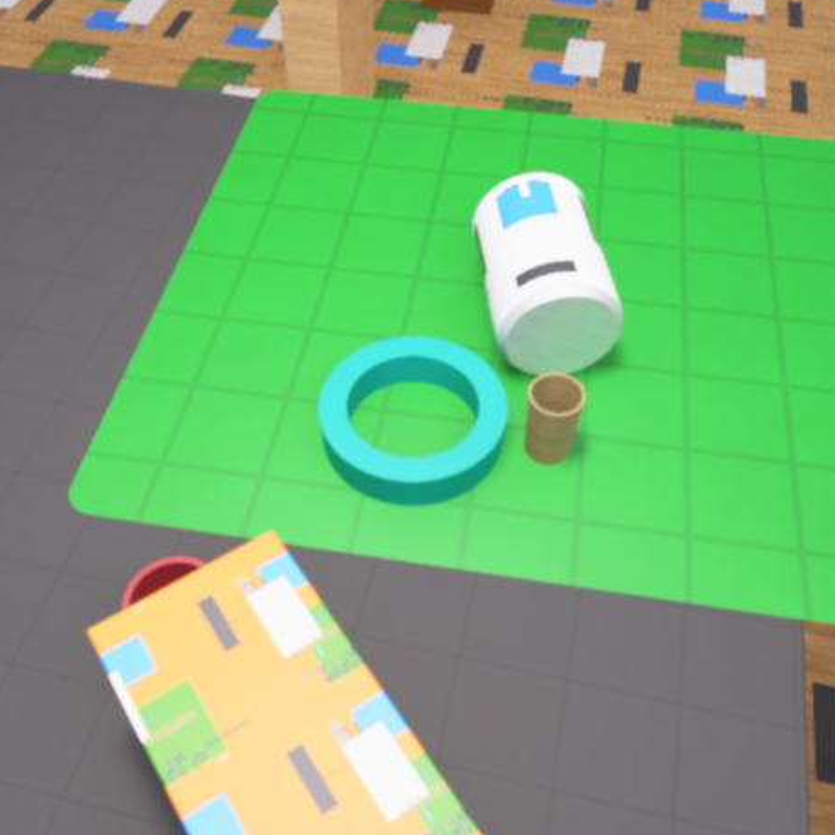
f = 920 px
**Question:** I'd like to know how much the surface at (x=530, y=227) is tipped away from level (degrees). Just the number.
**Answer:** 19

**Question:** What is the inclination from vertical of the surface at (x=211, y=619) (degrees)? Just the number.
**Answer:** 90

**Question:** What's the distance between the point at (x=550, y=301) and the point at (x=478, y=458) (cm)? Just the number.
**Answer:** 9.7

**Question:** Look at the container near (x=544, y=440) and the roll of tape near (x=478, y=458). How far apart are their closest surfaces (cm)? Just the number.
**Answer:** 1.1

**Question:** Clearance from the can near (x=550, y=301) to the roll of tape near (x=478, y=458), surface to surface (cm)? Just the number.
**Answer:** 1.2

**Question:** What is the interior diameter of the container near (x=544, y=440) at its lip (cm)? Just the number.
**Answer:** 2.8

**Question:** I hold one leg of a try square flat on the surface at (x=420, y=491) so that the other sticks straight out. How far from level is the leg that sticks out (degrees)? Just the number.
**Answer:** 0

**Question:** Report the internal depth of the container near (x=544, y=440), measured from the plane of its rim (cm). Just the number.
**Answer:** 3.9

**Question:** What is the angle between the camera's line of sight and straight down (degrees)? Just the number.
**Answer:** 39

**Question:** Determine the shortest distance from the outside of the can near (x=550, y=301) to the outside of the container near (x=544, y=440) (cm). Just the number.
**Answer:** 3.6

